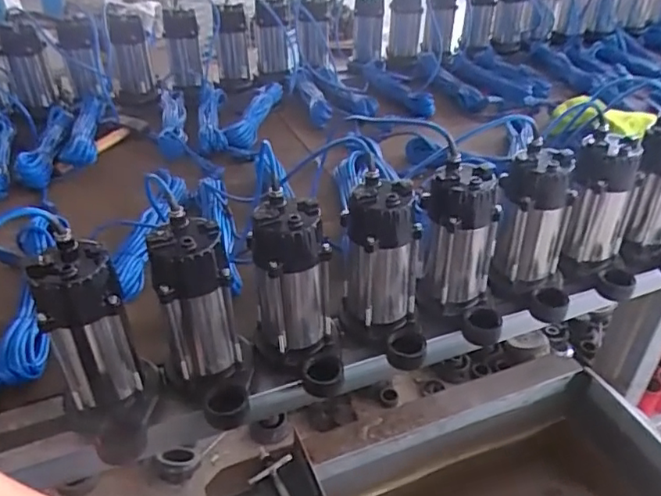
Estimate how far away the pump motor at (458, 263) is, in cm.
81.3
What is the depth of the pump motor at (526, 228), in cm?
85.1
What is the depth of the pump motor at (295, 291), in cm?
74.6
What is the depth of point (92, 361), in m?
0.61
